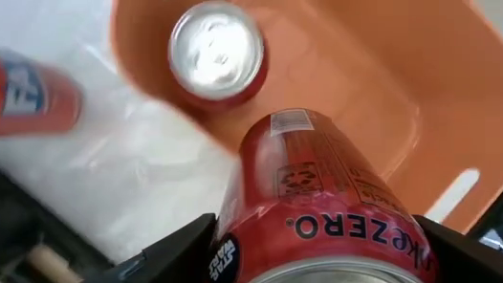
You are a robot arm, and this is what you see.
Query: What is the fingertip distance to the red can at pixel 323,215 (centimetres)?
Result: 4.1
